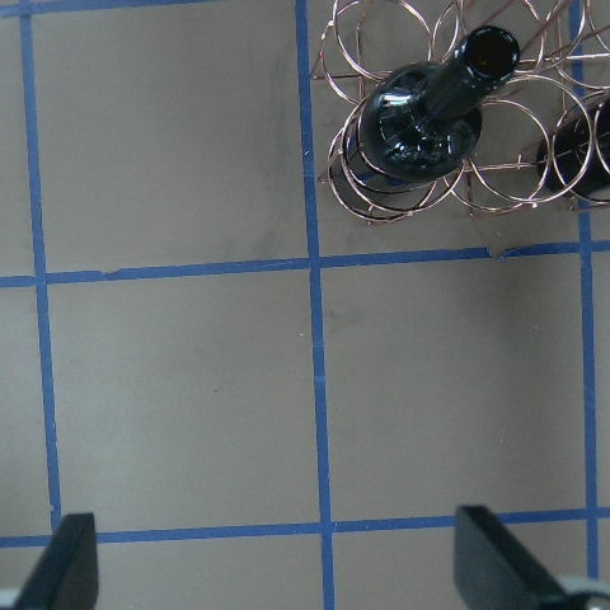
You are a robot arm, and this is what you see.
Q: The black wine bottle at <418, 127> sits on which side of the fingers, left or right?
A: Right
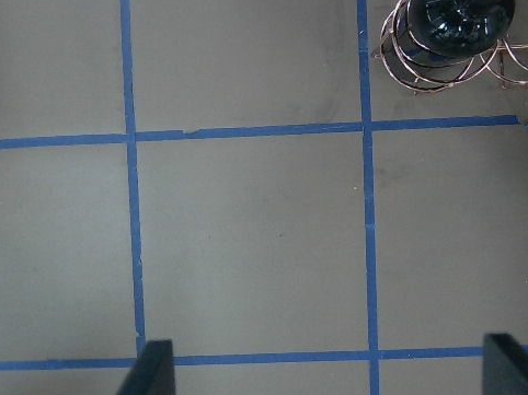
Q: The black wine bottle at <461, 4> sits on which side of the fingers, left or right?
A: Right
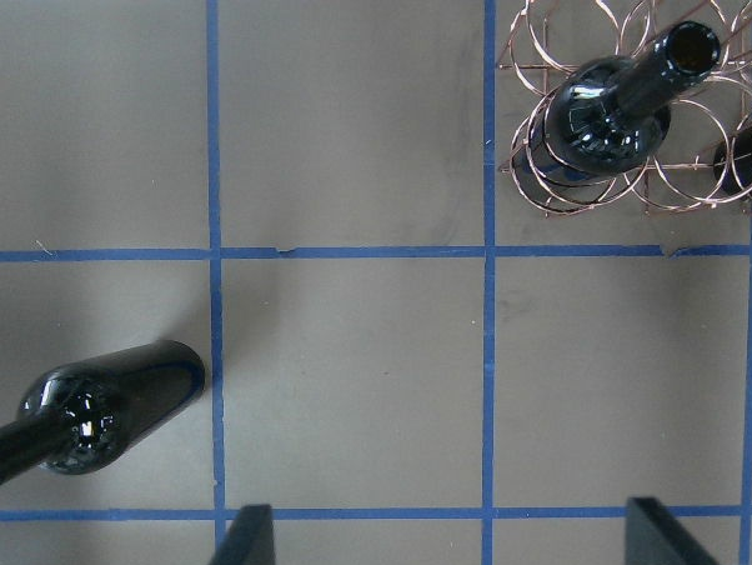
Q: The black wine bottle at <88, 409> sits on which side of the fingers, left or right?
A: Left
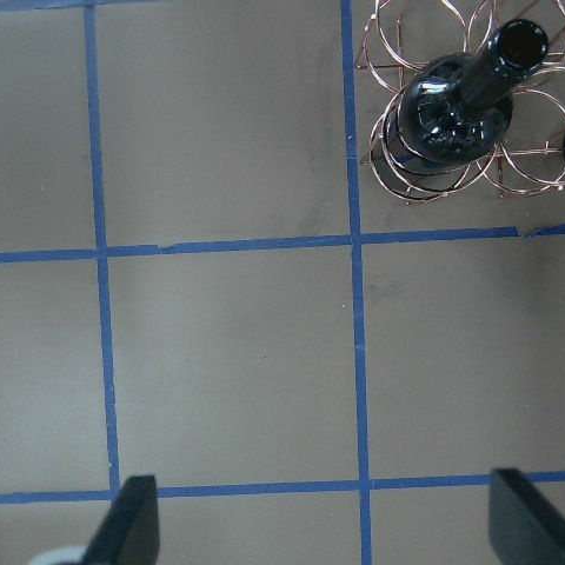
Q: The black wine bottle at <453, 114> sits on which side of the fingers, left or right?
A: Right
